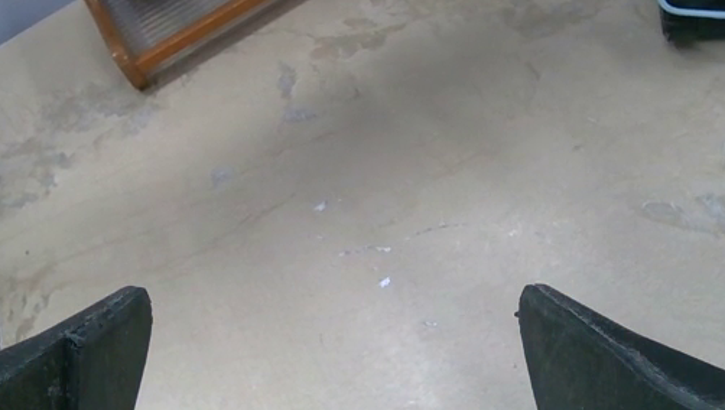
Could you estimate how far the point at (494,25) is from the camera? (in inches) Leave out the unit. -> 17.6
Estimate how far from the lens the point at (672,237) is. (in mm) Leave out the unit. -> 322
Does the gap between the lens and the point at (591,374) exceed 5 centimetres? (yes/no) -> Yes
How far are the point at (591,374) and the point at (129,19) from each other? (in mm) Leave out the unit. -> 542
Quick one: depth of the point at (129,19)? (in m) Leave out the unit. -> 0.551
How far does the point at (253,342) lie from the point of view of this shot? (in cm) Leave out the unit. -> 35.0
